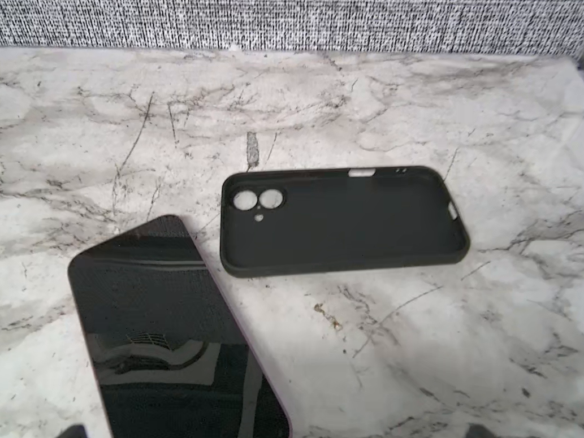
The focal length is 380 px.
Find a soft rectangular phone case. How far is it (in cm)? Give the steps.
Pixel: (342, 222)
Edge pixels: (221, 226), (459, 213)
Size in pixels = sqrt((459 - 221)**2 + (226 - 213)**2) = 238 px
True size ~ 15.0 cm
Depth = focal length * true size / size in pixels = 380 * 15.0 / 238 = 23.9 cm
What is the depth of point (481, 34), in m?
0.385
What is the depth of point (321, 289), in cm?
21.5
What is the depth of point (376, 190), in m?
0.253
